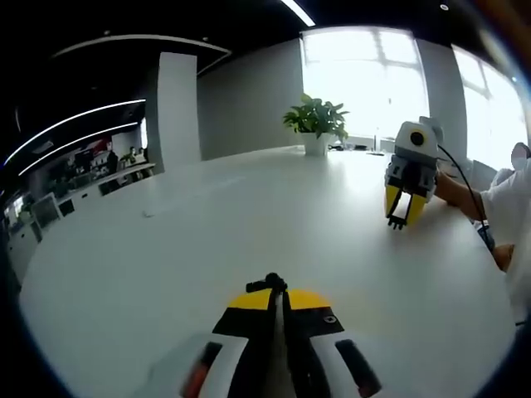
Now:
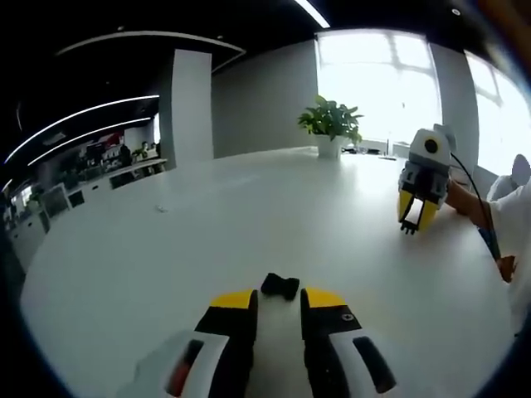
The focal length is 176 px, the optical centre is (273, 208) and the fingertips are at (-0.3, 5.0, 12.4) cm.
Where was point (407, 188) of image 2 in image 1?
[394, 183]
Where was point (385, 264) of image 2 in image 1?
[375, 260]
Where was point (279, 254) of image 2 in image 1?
[267, 255]
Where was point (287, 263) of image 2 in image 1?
[278, 262]
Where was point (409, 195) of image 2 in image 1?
[396, 189]
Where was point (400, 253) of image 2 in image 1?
[389, 248]
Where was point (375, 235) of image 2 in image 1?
[364, 231]
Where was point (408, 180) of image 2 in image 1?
[394, 174]
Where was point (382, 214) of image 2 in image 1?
[370, 210]
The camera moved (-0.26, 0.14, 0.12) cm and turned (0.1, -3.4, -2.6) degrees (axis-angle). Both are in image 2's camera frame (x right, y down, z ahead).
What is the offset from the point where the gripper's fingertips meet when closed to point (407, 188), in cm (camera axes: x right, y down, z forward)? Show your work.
Same point in image 1: (394, 183)
Lens distortion: too large to triangulate
Estimated depth ≈ 19.3 cm
Right of the camera ≈ 18.9 cm
Down from the camera ≈ -2.8 cm
Offset = (right, down, depth) - fingertips = (18.9, -2.8, 19.3) - (-0.3, 5.0, 12.4) = (19.2, -7.8, 6.9) cm
Between the fingers? no
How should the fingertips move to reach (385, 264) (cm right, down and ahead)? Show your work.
Same point in image 1: (375, 260)
Lens distortion: too large to triangulate
Estimated depth ≈ 14.4 cm
Right of the camera ≈ 11.3 cm
Down from the camera ≈ 5.7 cm
Offset = (right, down, depth) - fingertips = (11.3, 5.7, 14.4) - (-0.3, 5.0, 12.4) = (11.6, 0.7, 2.0) cm
Between the fingers? no
